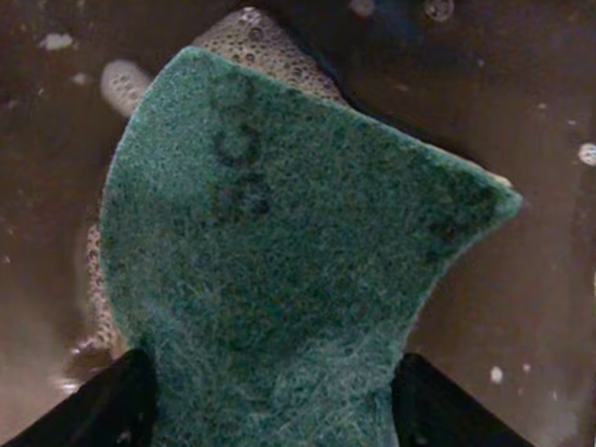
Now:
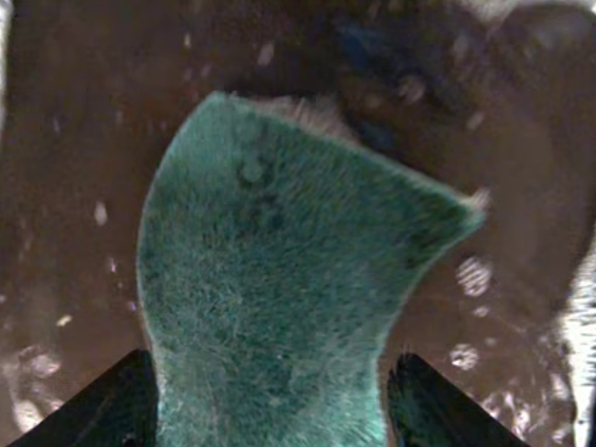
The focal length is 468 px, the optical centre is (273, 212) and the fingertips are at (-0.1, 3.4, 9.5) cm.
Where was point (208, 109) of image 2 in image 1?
[180, 66]
